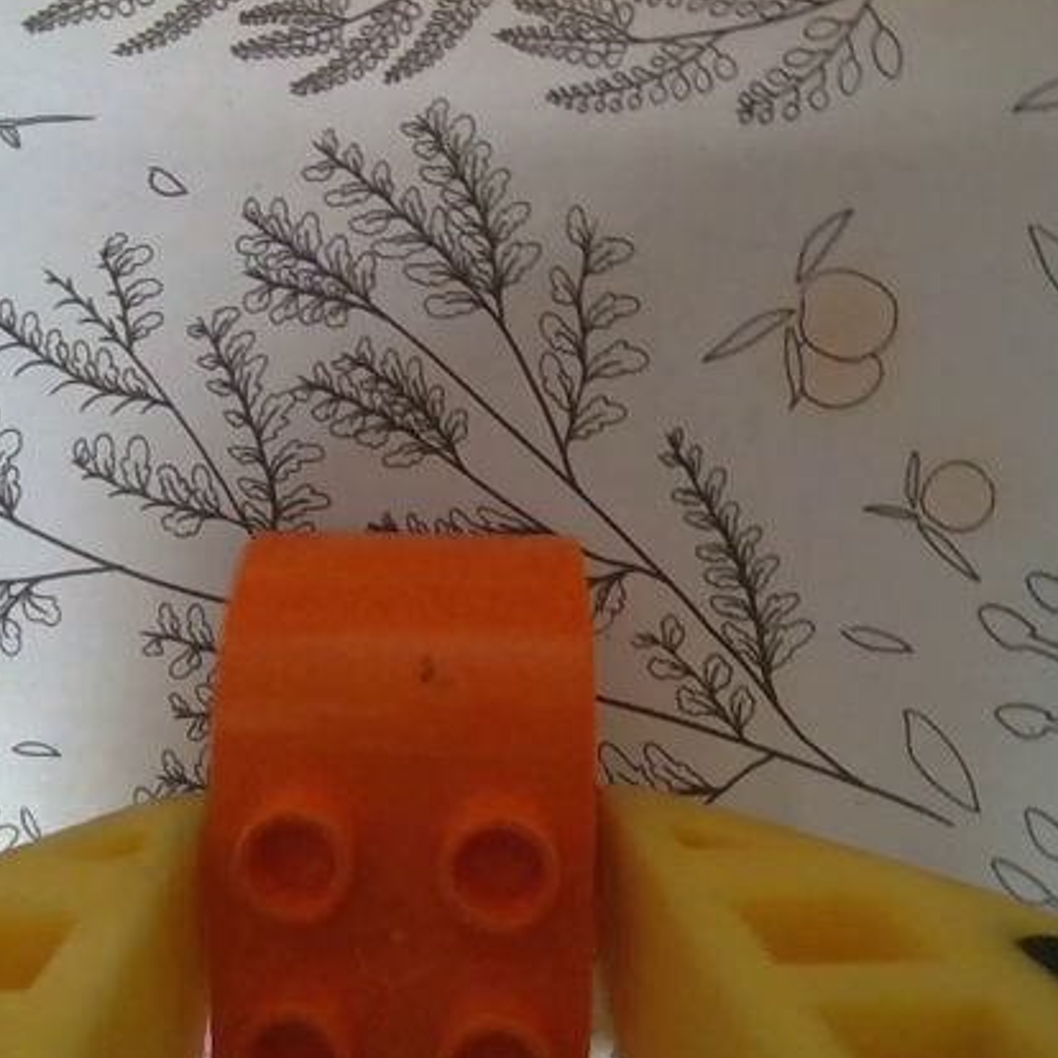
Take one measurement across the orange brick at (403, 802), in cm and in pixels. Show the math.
Physical span ≈ 3.1 cm
Opposite edges: (210, 802), (594, 802)
Span in pixels = 594 − 210 = 384 px
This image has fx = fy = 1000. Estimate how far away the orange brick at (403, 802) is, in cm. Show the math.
Depth = focal length × physical span ÷ span in pixels = 1000 × 3.1 ÷ 384 = 8.1 cm
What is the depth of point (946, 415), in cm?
9.5
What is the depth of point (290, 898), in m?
0.080
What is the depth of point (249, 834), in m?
0.079
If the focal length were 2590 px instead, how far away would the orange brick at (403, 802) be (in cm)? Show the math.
Depth = focal length × physical span ÷ span in pixels = 2590 × 3.1 ÷ 384 = 20.9 cm
